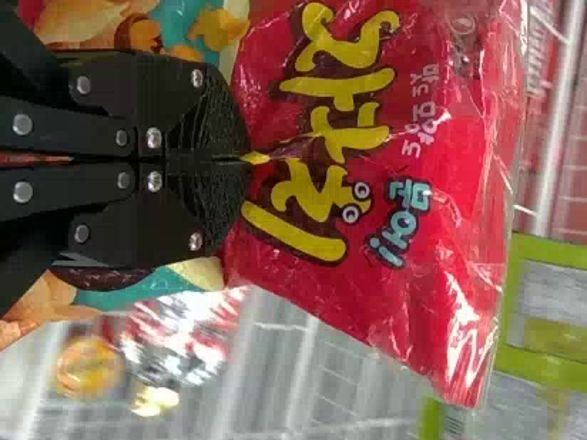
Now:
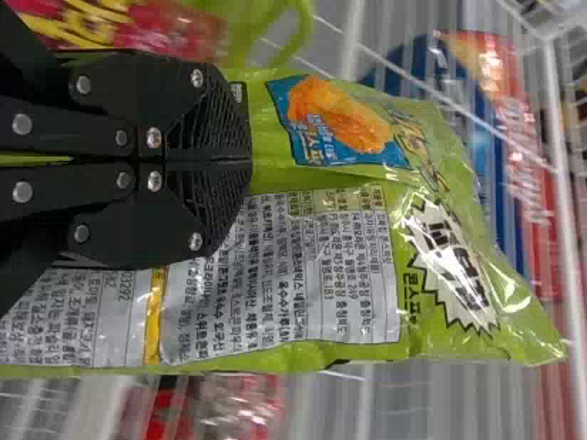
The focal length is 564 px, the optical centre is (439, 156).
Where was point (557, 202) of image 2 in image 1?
[558, 74]
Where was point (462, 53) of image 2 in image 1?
out of view
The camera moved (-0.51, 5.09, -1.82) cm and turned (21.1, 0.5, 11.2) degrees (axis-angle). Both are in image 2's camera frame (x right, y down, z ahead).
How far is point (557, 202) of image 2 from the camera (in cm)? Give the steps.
Same point in image 1: (558, 74)
Lens distortion: small
With the camera's turn undone = (558, 74) rotated by (-21.1, -0.5, -11.2) degrees = (556, 261)
Parallax in y = 261 − 202 = 59 px
Pixels from centre = 261 − 156 = 105 px
Depth = (focal length × move down − pixels from centre × move ahead) / parallax = (564 × 5.09 − 105 × (-1.82)) / 59 = (2870.76 − (-191.1)) / 59 = 3061.86 / 59 = 51.9 cm
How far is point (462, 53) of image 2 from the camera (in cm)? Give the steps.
Same point in image 1: out of view, so can't triangulate
Estimated depth ≈ 54.8 cm
